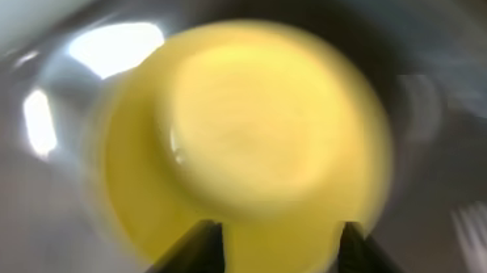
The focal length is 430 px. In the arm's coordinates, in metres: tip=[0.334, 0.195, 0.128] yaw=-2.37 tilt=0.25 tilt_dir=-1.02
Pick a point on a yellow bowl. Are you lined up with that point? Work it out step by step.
Yellow bowl: at (246, 139)
Where the gripper would land: (263, 126)
Gap right in the picture ≈ -0.008 m
Gap up in the picture ≈ -0.007 m
Picture right, in the arm's axes = (cos(yaw), sin(yaw)) = (cos(-2.37), sin(-2.37)) = (-0.717, -0.697)
Picture up, in the arm's axes = (-sin(yaw), cos(yaw)) = (0.697, -0.717)
Move = gap right × picture right + gap up × picture up = -0.008 × (-0.717, -0.697) + (-0.007) × (0.697, -0.717) = (0.001, 0.011) m
Target = tip + move = (0.334, 0.195) + (0.001, 0.011) = (0.335, 0.206) m
Distance to move = √(0.001² + 0.011²) = 0.011 m
Lined up (within 0.02 m)? 0.011 < 0.02, so yes
